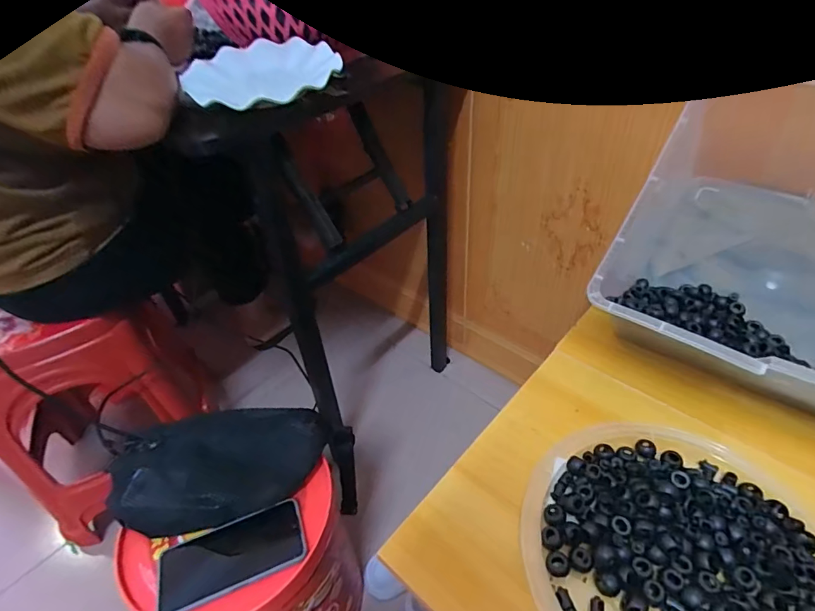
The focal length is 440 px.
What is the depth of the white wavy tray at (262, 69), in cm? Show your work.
Opposite edges: (180, 85), (342, 59)
True size ~ 20.3 cm
Size in the image = sqrt((342 - 180)**2 + (85 - 59)**2) = 164 px
Distance = focal length * true size / size in the image = 440 * 20.3 / 164 = 54.5 cm
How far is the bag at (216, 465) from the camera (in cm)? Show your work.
Opposite edges: (110, 492), (324, 447)
True size ~ 28.5 cm
Size in the image = sqrt((324 - 110)**2 + (492 - 447)**2) = 219 px
Distance = focal length * true size / size in the image = 440 * 28.5 / 219 = 57.3 cm
